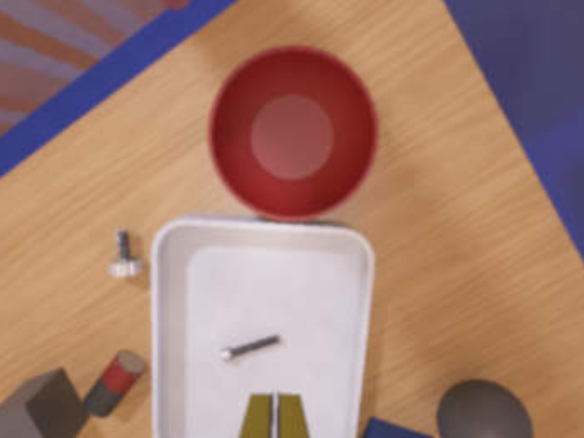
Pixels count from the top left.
Operator: At what distance from the camera does the ball appear (centimetres)?
Robot: 29.4 cm, roughly.
Operator: What is the two-direction offset between the gripper axis and the block at pixel (x=38, y=421) (centimetres)?
Robot: The offset is 17.4 cm left and 11.7 cm down.
Operator: How far off are the gripper fingertips from the bolt at pixel (x=249, y=347) (centimetres)?
Robot: The gap is 21.4 cm.
Operator: Are my fingertips within 10 cm of the bolt at pixel (x=124, y=259)? Yes or no?
Robot: no
Operator: How far does the hand need to go straight ahead to be even with the bowl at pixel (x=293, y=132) (centimetres)?
Robot: Still 20.4 cm.
Operator: I'm aiming for the bowl: left or right from here?
Robot: Right!
Operator: Which way is the battery from the gripper, left or right?
Robot: Easy: left.
